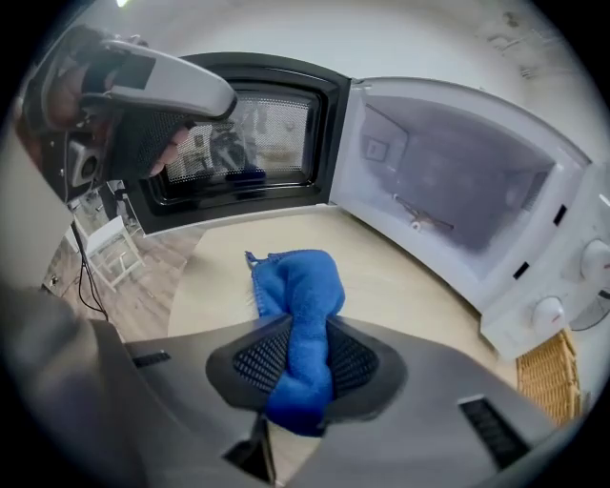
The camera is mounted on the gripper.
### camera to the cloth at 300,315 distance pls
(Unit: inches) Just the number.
3.9

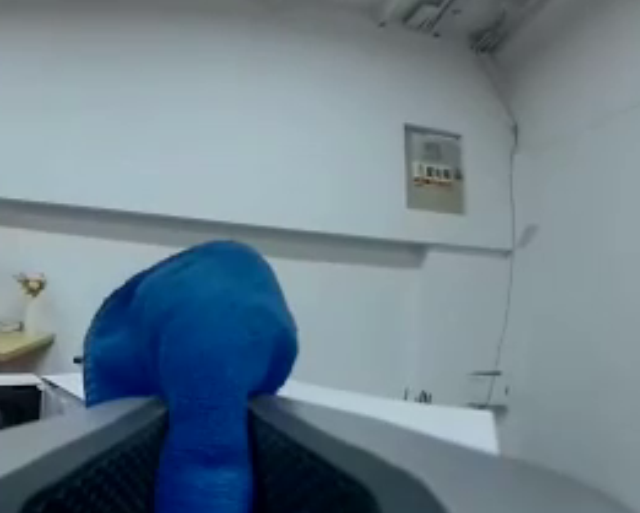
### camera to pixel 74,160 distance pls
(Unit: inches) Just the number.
65.9

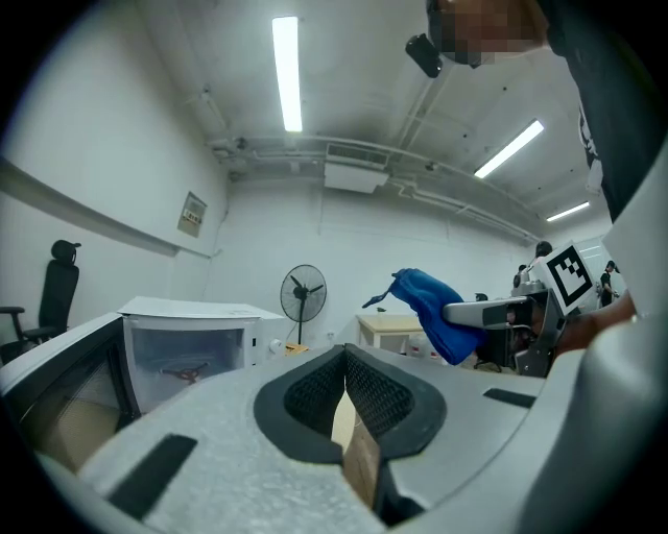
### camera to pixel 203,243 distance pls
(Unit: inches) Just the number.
79.3

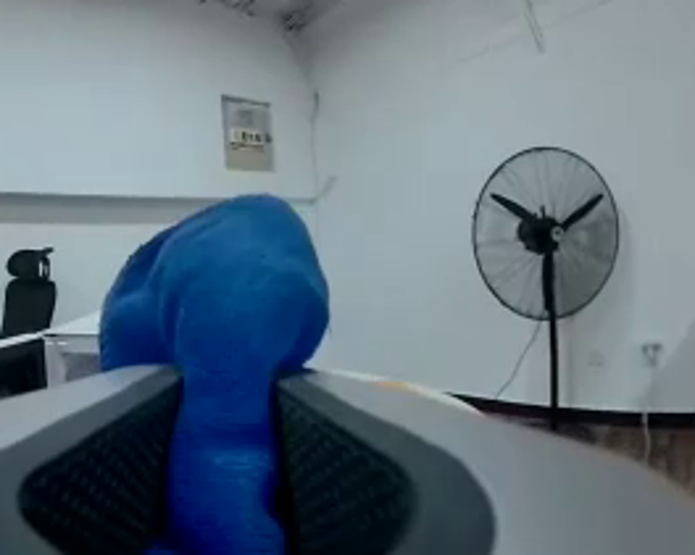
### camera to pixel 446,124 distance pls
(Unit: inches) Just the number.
95.3

